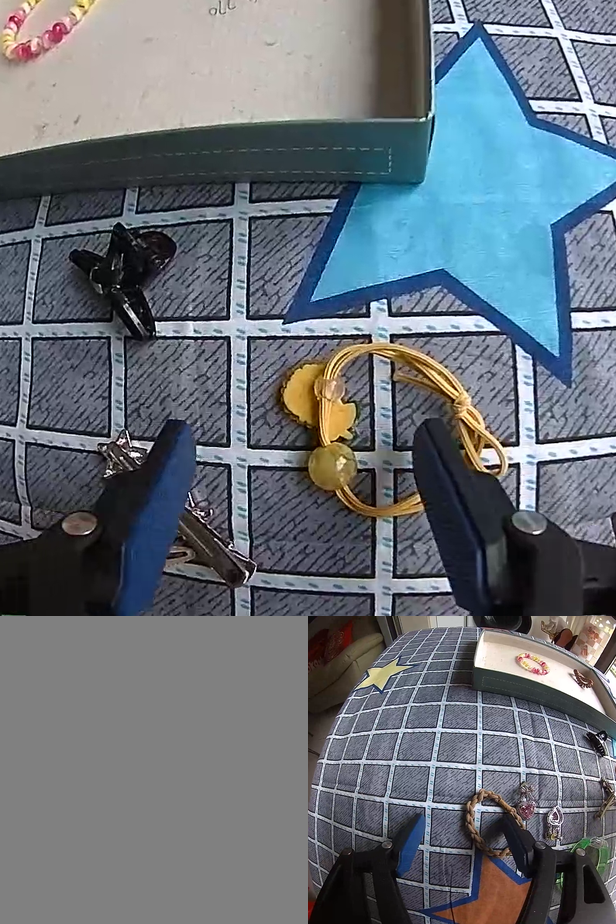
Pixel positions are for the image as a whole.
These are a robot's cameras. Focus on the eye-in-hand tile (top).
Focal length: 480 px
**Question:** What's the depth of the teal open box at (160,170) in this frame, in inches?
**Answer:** It's about 5.8 in away.

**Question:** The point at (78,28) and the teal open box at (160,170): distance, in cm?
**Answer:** Around 12.0 cm, point to point.

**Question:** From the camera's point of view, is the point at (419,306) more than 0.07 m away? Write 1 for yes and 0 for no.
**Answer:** 1

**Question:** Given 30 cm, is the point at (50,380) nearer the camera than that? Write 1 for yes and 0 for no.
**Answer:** 1

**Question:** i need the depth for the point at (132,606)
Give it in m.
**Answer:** Close to 0.063 m.

